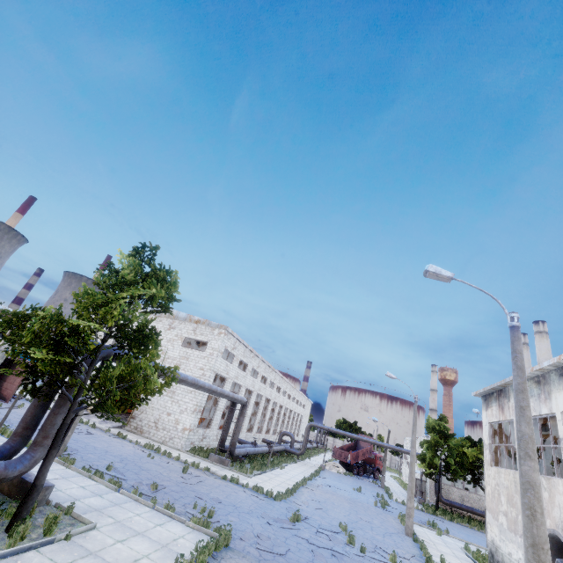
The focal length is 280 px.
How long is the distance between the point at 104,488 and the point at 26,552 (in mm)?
5567

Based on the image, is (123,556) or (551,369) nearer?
(123,556)

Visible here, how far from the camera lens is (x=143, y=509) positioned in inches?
442

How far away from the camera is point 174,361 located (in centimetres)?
2848

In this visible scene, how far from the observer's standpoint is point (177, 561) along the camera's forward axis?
7.91 metres

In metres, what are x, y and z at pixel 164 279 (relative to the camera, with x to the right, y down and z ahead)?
(-4.75, -0.09, 11.46)

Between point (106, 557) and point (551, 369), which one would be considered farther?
point (551, 369)

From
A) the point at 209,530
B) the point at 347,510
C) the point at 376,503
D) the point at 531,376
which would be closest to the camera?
the point at 209,530

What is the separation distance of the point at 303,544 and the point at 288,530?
1.31 metres

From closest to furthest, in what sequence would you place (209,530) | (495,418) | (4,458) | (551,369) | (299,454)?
(4,458), (209,530), (551,369), (495,418), (299,454)

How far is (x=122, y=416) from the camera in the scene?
98.5ft

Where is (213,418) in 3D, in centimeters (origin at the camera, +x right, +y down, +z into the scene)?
(-697, 1399, 2880)

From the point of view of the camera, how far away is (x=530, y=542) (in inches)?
235

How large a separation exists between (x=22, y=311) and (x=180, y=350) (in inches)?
828

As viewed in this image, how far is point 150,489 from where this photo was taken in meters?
13.4

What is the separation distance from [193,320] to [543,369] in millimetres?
27372

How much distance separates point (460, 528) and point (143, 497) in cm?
3029

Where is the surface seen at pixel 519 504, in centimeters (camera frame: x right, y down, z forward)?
(1232, 1155, 1458)

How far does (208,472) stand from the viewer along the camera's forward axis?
63.4 feet

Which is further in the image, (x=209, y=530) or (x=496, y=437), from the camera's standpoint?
(x=496, y=437)

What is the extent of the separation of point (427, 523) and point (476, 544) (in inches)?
139

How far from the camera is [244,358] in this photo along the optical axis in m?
34.2

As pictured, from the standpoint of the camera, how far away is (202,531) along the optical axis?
35.2 ft
